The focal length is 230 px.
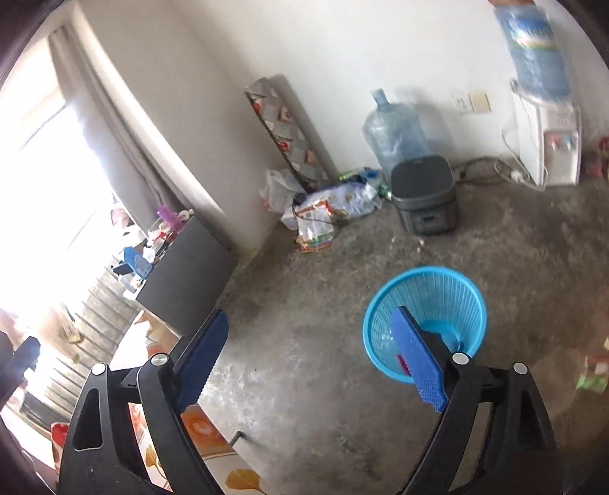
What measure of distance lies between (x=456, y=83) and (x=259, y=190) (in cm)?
122.7

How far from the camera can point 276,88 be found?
3.546 ft

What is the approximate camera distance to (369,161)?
4.103 ft

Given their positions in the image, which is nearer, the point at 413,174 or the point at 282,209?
the point at 413,174

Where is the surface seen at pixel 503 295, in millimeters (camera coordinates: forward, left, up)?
(490, -547, -132)

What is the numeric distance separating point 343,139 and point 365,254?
2.363ft

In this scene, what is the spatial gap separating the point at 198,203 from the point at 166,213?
0.745ft

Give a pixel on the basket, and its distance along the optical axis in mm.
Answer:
(426, 271), 459 mm

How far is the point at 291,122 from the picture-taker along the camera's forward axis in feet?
3.76

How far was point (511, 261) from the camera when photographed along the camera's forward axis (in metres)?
0.53

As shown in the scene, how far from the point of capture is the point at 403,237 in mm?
847

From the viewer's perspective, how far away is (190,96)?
0.95 metres

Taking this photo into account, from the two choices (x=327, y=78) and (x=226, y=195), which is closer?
(x=327, y=78)

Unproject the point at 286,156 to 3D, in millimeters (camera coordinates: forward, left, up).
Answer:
(1279, 155, 548)

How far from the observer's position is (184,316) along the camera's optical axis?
102.4cm

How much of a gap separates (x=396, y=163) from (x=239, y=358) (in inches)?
41.86

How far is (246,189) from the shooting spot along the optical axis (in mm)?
1277

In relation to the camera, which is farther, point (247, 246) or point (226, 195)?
point (247, 246)

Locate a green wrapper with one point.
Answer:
(594, 377)
